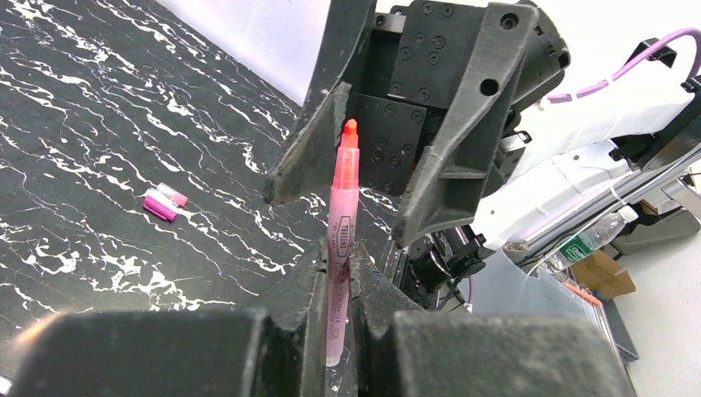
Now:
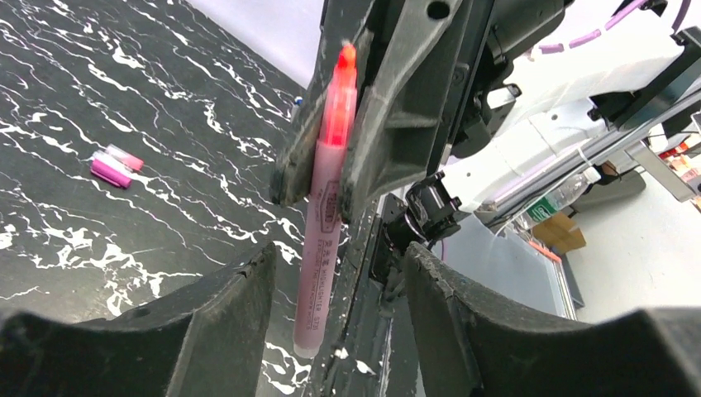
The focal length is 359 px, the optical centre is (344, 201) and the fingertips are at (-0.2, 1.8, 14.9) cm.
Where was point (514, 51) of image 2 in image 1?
[519, 105]
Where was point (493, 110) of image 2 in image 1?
[504, 154]
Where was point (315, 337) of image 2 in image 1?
[336, 347]
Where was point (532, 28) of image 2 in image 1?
[534, 86]
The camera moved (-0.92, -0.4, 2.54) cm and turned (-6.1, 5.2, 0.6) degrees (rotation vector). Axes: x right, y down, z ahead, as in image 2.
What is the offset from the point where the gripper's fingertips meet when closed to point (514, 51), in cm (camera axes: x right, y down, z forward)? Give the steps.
In image 1: (519, 105)
Lens distortion: small
With the camera's turn undone = (519, 105) rotated by (6.1, -5.2, -0.6) degrees = (484, 66)
Parallax in x = 484 - 514 = -30 px
Pixels from centre = 484 - 344 = 140 px
Depth = (focal length * move right - pixels from centre * move ahead) / parallax = (359 * (-0.92) - 140 * 2.54) / (-30) = (-330.28 - 355.6) / (-30) = -685.88 / (-30) = 22.9 cm
Right of the camera ≈ 11.0 cm
Down from the camera ≈ -9.7 cm
Offset = (right, down, depth) - fingertips = (11.0, -9.7, 22.9) - (-0.2, 1.8, 14.9) = (11.2, -11.5, 8.0) cm
If I closed now, would that point be between the fingertips? no
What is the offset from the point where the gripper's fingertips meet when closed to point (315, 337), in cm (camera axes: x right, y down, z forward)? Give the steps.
In image 1: (336, 347)
Lens distortion: small
With the camera's turn undone = (336, 347) rotated by (6.1, -5.2, -0.6) degrees = (305, 305)
Parallax in y = 305 - 337 = -32 px
Pixels from centre = 305 - 201 = 104 px
Depth = (focal length * move down - pixels from centre * move ahead) / parallax = (359 * (-0.4) - 104 * 2.54) / (-32) = (-143.6 - 264.16) / (-32) = -407.76 / (-32) = 12.7 cm
Right of the camera = (x - centre x) * depth / focal length = (315 - 344) * 12.7 / 359 = -1.0 cm
Down from the camera = (y - centre y) * depth / focal length = (337 - 201) * 12.7 / 359 = 4.8 cm
Offset = (right, down, depth) - fingertips = (-1.0, 4.8, 12.7) - (-0.2, 1.8, 14.9) = (-0.8, 3.0, -2.2) cm
If I closed now, would that point be between the fingertips? maybe
